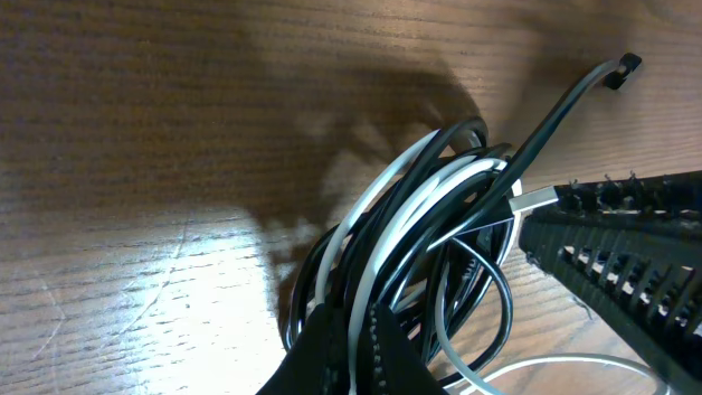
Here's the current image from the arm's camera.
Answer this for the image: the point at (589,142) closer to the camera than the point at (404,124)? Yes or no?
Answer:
no
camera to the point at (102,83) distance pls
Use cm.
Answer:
9.0cm
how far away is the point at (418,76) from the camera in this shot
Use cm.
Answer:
12.9cm
